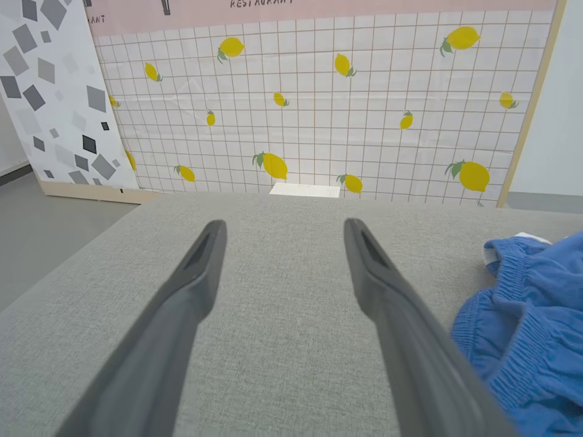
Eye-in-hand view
I need to know: is pixel column 172, row 199 over 30 cm from the camera?
Yes.
Looking at this photo, what's the depth of pixel column 317, row 143? Use cm. Tell me briefly.
91.7 cm from the camera.
With pixel column 333, row 277 as zero, what's the depth of pixel column 108, row 77? Use cm. Answer in a sentence.
I'd say 63.5 cm.
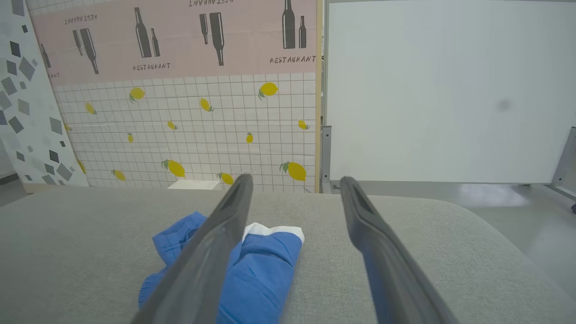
I need to know: is pixel column 145, row 201 over 25 cm from the camera?
Yes.
Looking at this photo, what's the depth of pixel column 293, row 174? Use cm. Tell me briefly.
100.3 cm from the camera.
With pixel column 384, row 257 as zero, what's the depth of pixel column 124, row 277? Use cm. Answer in a sentence.
I'd say 21.1 cm.
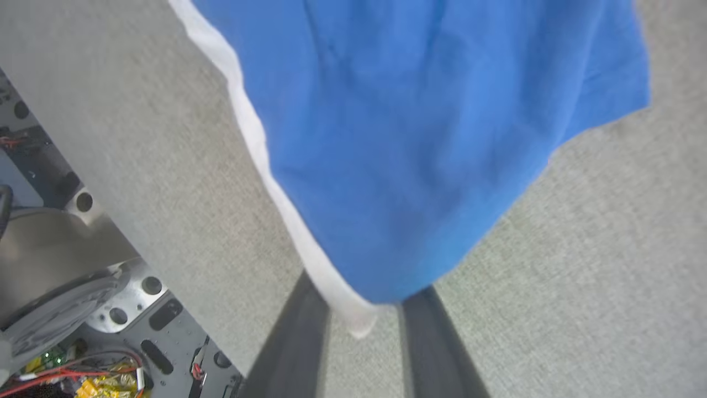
I need to know: is pixel column 527, row 251 over 7 cm from the camera?
Yes.
Looking at this photo, what's the depth of pixel column 617, row 269? Use cm. Tell me briefly.
10.8 cm from the camera.
With pixel column 385, row 143 as zero, what's the depth of pixel column 156, row 209? Use cm. Answer in a sentence.
I'd say 2.5 cm.
